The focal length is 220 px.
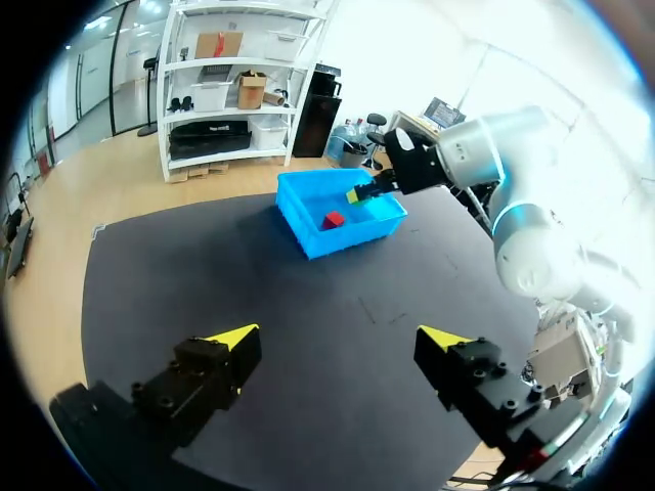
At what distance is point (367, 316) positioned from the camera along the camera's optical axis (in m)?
0.334

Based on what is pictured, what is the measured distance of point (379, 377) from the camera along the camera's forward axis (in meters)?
0.272

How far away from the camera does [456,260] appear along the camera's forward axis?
1.690ft

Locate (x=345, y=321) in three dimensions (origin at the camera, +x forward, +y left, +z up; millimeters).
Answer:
(318, -13, -109)

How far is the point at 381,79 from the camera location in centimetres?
184.1

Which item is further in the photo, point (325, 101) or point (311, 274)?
point (325, 101)

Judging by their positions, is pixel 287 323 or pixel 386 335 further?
pixel 386 335

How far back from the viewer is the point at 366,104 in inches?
80.89

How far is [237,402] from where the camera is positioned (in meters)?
0.197

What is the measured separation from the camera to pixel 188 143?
1.233 meters

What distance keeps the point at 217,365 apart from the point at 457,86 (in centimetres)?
382.0

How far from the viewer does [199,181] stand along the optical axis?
4.571 ft

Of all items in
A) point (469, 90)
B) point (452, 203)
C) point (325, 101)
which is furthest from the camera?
point (469, 90)

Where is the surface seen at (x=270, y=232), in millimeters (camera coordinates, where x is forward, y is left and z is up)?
(385, 122, 33)

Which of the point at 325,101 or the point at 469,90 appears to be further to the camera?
the point at 469,90

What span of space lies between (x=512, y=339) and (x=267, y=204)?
698mm

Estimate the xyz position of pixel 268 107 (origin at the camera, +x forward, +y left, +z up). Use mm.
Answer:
(1309, 516, 1075)

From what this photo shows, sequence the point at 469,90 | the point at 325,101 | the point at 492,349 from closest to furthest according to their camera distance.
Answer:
the point at 492,349
the point at 325,101
the point at 469,90

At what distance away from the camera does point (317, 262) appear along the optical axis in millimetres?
374

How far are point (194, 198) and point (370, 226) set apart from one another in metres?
1.442

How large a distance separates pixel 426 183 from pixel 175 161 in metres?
1.817

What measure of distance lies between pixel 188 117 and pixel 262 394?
5.422 ft

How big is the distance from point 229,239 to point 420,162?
0.335 meters
